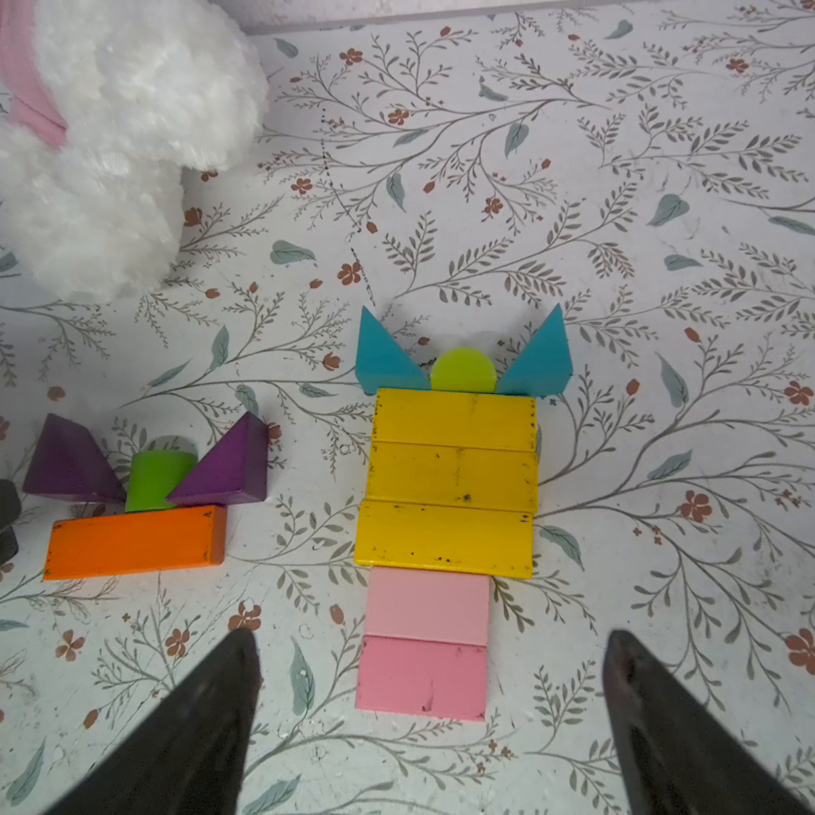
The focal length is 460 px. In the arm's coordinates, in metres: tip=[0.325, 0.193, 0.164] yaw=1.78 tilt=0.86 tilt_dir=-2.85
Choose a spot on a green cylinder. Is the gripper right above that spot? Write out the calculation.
Green cylinder: at (159, 480)
Where the gripper would land: (459, 628)
Error right in the image: about -0.164 m
Error up in the image: about 0.067 m
Image right, in the arm's axes = (cos(yaw), sin(yaw)) = (cos(1.78), sin(1.78)) = (-0.208, 0.978)
Image up, in the arm's axes = (-sin(yaw), cos(yaw)) = (-0.978, -0.208)
Move = error right * image right + error up * image up = -0.164 * (-0.208, 0.978) + 0.067 * (-0.978, -0.208) = (-0.031, -0.174) m
New position = tip + move = (0.325, 0.193) + (-0.031, -0.174) = (0.294, 0.019) m
Length of the move = sqrt((-0.031)^2 + (-0.174)^2) = 0.177 m
Lined up (within 0.02 m)? 0.177 >= 0.02, so no
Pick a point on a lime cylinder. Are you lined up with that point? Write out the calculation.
Lime cylinder: at (465, 371)
Where the gripper would land: (459, 628)
Error right in the image: about 0.006 m
Error up in the image: about 0.118 m
Image right, in the arm's axes = (cos(yaw), sin(yaw)) = (cos(1.78), sin(1.78)) = (-0.208, 0.978)
Image up, in the arm's axes = (-sin(yaw), cos(yaw)) = (-0.978, -0.208)
Move = error right * image right + error up * image up = 0.006 * (-0.208, 0.978) + 0.118 * (-0.978, -0.208) = (-0.117, -0.019) m
New position = tip + move = (0.325, 0.193) + (-0.117, -0.019) = (0.208, 0.174) m
Length of the move = sqrt((-0.117)^2 + (-0.019)^2) = 0.119 m
Lined up (within 0.02 m)? 0.119 >= 0.02, so no
